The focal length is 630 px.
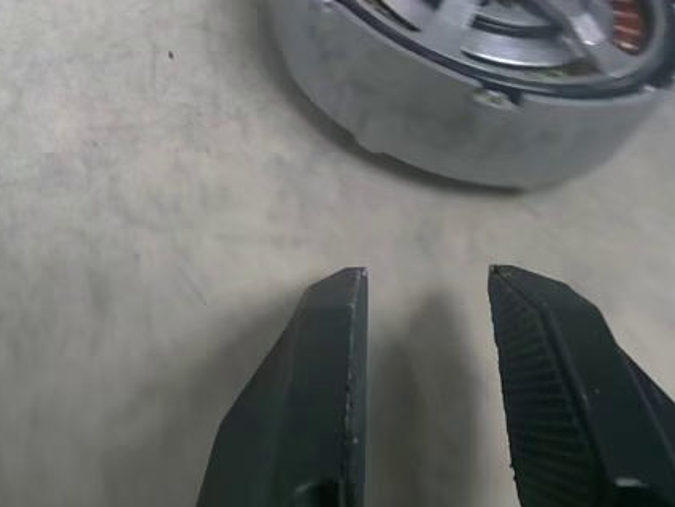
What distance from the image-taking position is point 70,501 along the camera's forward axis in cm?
8.2

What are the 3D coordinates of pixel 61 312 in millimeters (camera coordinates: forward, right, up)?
(96, -42, -9)

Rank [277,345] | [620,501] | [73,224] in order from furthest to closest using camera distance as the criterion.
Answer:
[73,224] > [277,345] > [620,501]

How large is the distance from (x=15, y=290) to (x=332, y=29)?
0.066 meters

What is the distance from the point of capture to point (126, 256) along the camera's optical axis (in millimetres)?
103

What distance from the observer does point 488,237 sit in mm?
119

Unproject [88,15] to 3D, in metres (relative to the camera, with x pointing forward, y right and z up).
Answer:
(0.129, -0.052, 0.049)

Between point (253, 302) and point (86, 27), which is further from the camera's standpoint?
point (86, 27)

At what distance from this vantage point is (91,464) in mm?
85

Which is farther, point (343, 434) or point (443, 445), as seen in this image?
point (443, 445)

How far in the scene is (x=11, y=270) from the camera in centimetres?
9.8

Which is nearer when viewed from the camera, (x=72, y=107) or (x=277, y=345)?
(x=277, y=345)

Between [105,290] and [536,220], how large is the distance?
80mm

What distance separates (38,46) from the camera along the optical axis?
0.401ft

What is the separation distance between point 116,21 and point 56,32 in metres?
0.012

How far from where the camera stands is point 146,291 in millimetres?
100

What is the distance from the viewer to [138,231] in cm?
10.6

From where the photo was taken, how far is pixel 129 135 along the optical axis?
4.54 inches

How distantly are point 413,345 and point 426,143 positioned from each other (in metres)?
0.036

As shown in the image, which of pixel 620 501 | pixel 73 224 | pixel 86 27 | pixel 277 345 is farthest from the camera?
pixel 86 27

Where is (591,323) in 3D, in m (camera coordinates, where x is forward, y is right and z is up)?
(0.075, 0.031, -0.009)

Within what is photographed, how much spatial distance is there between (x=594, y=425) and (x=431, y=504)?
0.035m

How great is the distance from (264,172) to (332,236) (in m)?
0.018
